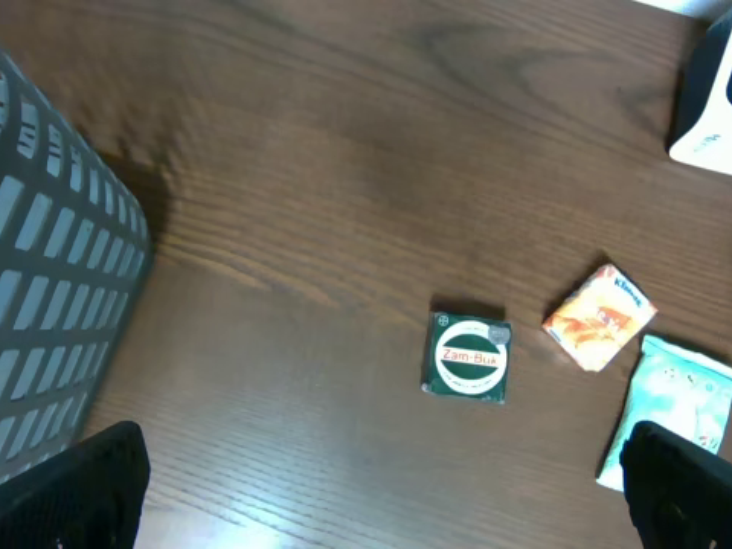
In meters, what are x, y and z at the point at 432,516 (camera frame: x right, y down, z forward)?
(0.053, 0.191, 0.389)

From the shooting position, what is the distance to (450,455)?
1.299ft

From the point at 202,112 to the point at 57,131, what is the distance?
21.9 centimetres

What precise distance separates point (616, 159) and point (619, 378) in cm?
19.4

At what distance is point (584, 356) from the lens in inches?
15.12

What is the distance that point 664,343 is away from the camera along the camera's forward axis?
404mm

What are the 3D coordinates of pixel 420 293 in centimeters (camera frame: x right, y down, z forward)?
(4.6, 1.6, 41.4)

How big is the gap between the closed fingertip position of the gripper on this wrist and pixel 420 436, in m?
0.320

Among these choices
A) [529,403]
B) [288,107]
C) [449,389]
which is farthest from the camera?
[288,107]

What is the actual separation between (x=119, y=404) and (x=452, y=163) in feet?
1.109

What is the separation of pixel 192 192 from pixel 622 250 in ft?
1.226

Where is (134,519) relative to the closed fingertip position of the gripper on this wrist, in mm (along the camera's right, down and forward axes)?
(-46, 13, 1)

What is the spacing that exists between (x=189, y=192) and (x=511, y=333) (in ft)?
0.948

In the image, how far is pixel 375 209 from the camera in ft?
1.392

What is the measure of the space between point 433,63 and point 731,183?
29.3 centimetres

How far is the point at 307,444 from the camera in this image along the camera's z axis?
1.292ft

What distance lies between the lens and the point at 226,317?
406 mm

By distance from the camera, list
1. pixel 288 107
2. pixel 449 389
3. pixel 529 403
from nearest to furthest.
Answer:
1. pixel 449 389
2. pixel 529 403
3. pixel 288 107

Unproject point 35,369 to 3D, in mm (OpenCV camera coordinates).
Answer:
(-171, 49, 259)

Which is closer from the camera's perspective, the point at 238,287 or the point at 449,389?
the point at 449,389

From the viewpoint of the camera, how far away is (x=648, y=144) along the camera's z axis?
442 mm

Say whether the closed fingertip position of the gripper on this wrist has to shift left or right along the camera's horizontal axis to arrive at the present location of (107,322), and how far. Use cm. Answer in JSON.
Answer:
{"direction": "left", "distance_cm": 17.6}

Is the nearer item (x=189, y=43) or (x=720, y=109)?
(x=720, y=109)

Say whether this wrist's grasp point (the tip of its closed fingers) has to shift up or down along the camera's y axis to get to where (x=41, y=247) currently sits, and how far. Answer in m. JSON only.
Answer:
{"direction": "up", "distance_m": 0.046}

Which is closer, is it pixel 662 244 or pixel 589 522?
pixel 589 522

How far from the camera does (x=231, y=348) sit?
15.87 inches

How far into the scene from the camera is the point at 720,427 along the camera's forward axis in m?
0.375
